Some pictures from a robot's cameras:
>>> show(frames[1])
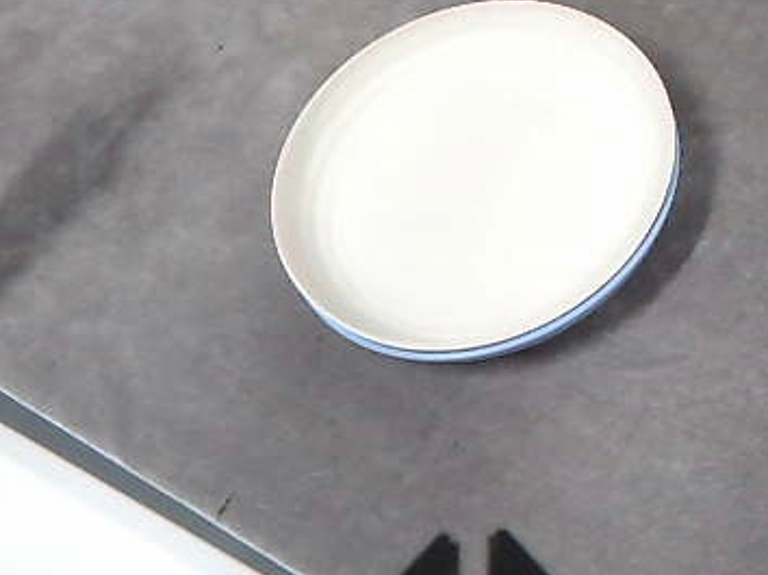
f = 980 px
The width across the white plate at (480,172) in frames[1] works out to 20.2 centimeters.
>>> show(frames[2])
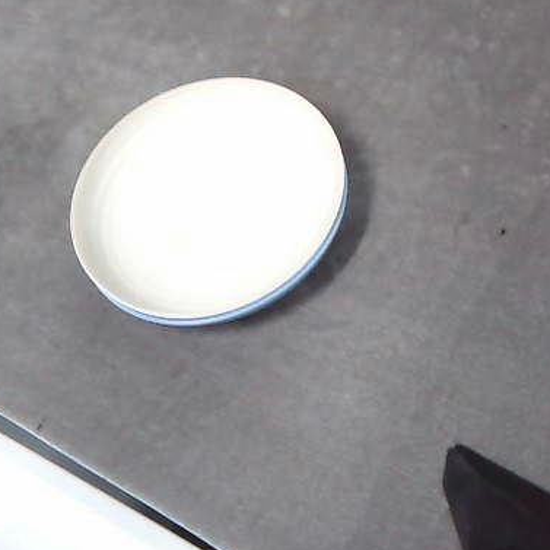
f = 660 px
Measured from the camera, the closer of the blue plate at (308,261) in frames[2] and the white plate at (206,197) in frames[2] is the blue plate.
